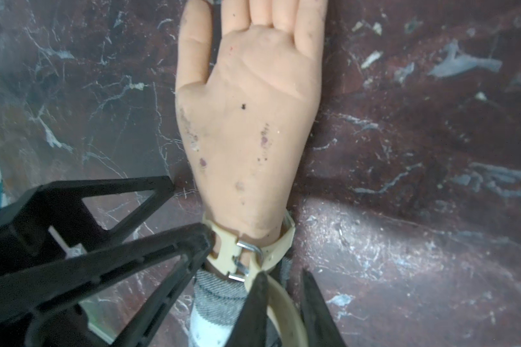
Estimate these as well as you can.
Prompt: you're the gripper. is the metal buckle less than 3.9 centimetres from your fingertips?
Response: Yes.

